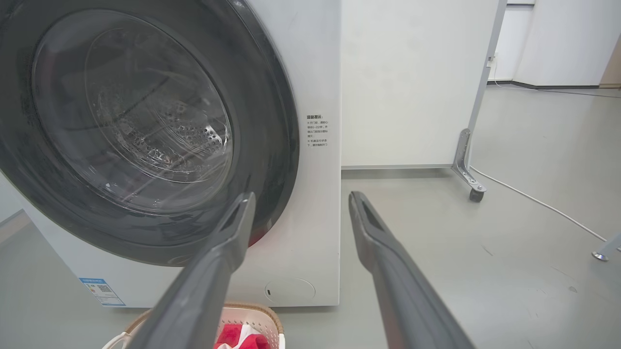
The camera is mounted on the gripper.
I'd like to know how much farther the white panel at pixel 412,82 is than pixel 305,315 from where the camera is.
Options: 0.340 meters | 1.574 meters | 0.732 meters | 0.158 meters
0.340 meters
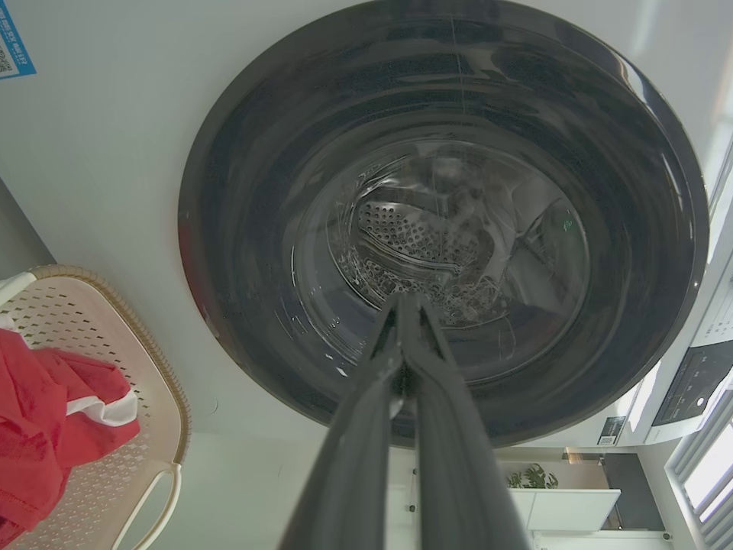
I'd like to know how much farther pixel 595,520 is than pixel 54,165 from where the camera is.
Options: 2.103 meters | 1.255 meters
2.103 meters
